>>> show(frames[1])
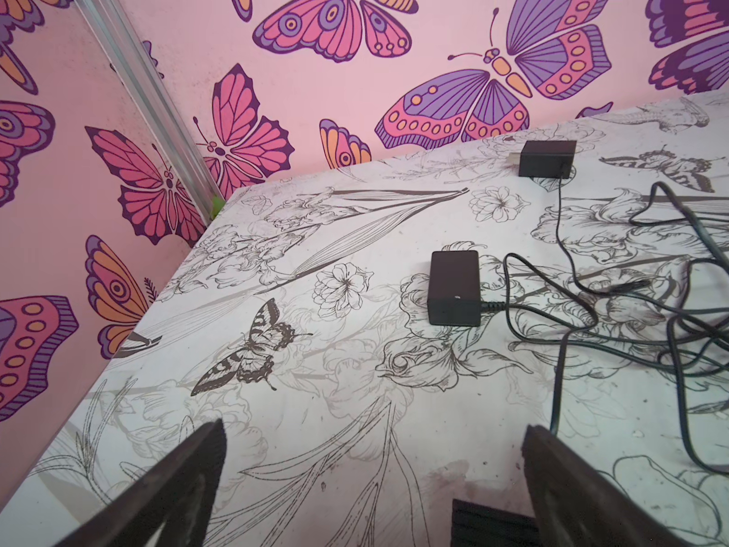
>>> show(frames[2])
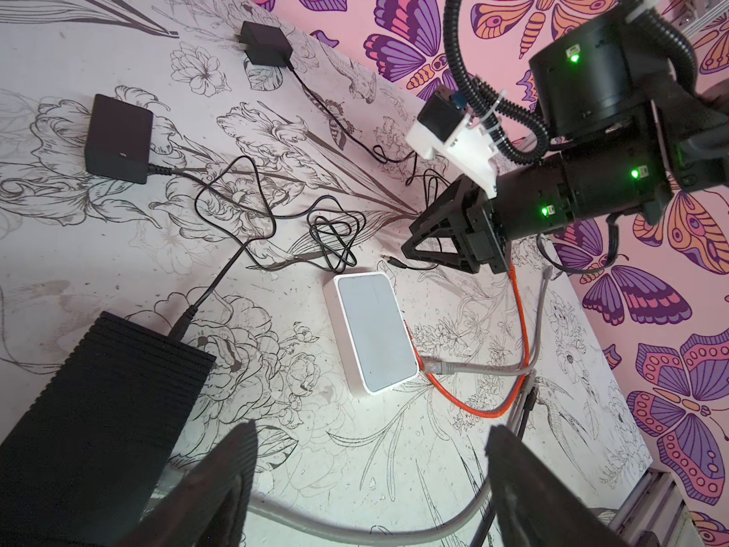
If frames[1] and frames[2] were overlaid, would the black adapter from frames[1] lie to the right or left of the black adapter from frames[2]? Right
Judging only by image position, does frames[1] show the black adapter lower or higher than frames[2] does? Lower
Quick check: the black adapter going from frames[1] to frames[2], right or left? Left
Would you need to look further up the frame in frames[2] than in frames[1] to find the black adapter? Yes
